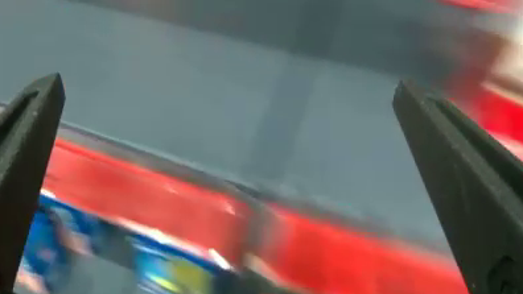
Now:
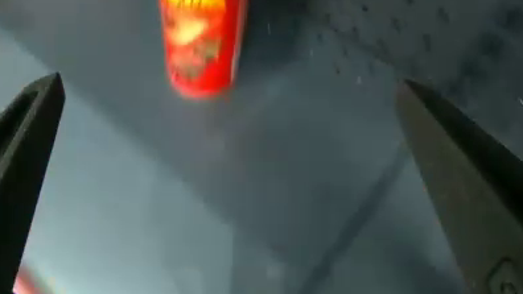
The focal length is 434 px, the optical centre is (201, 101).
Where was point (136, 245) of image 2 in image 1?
[132, 61]
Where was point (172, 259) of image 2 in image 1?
[171, 60]
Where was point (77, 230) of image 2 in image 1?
[65, 66]
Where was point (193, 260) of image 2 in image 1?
[191, 56]
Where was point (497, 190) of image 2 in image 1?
on the gripper
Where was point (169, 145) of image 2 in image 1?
out of view
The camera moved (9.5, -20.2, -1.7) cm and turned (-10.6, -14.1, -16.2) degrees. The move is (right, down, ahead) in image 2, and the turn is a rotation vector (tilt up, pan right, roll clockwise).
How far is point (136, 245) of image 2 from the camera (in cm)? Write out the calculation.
Same point in image 1: (132, 61)
Lens distortion: small
Corrected for the turn = (132, 61) rotated by (10.6, 14.1, 16.2) degrees = (264, -24)
Disparity in y = -24 - 245 = -269 px
Pixels from centre = -24 - 101 = -125 px
Depth = (focal length * move down - pixels from centre * move ahead) / disparity = (434 * (-20.2) - (-125) * (-1.7)) / (-269) = (-8766.8 - 212.5) / (-269) = -8979.3 / (-269) = 33.4 cm
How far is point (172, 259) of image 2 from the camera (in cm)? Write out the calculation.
Same point in image 1: (171, 60)
Lens distortion: small
Corrected for the turn = (171, 60) rotated by (10.6, 14.1, 16.2) degrees = (304, -16)
Disparity in y = -16 - 259 = -275 px
Pixels from centre = -16 - 101 = -117 px
Depth = (focal length * move down - pixels from centre * move ahead) / disparity = (434 * (-20.2) - (-117) * (-1.7)) / (-275) = (-8766.8 - 198.9) / (-275) = -8965.7 / (-275) = 32.6 cm
